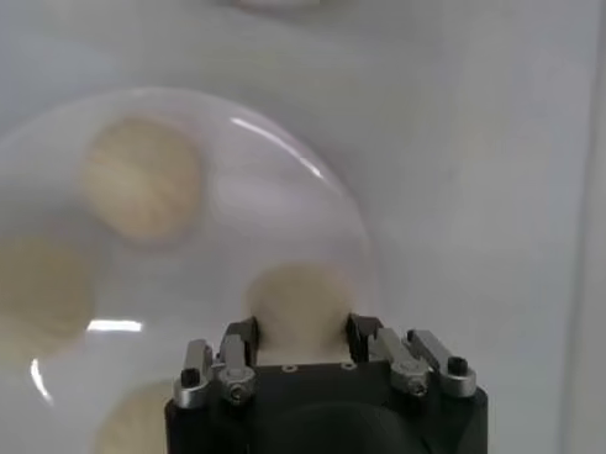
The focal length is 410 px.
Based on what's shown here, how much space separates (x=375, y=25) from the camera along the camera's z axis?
36.2cm

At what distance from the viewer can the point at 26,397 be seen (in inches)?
10.19

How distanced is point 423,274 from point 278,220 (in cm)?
13.8

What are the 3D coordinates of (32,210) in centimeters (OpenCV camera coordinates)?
(-18.3, -1.1, 26.5)

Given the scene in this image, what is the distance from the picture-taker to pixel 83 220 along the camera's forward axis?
27.6cm

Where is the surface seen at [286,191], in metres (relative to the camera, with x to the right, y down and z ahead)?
(-0.013, -0.027, 0.318)

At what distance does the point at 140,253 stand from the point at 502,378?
0.333 meters

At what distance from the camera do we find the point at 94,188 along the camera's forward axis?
0.911ft

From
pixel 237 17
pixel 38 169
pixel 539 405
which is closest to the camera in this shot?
pixel 38 169

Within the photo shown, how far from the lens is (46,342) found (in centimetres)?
26.5

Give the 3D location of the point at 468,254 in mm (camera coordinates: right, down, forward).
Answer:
(148, 25, 372)

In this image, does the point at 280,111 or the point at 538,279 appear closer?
the point at 280,111

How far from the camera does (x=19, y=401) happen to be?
0.257m

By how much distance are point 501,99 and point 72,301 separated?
1.335 feet

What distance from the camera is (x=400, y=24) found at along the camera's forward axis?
36.9cm

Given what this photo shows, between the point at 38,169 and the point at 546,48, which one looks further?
the point at 546,48

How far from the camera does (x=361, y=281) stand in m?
0.332

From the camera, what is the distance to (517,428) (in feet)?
1.227

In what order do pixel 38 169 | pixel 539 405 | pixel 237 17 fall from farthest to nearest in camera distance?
pixel 539 405 > pixel 237 17 > pixel 38 169

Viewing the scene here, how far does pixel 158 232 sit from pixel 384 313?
0.634ft

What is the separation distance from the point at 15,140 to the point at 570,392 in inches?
20.09

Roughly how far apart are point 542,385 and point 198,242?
0.342 meters

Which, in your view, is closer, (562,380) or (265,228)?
(265,228)
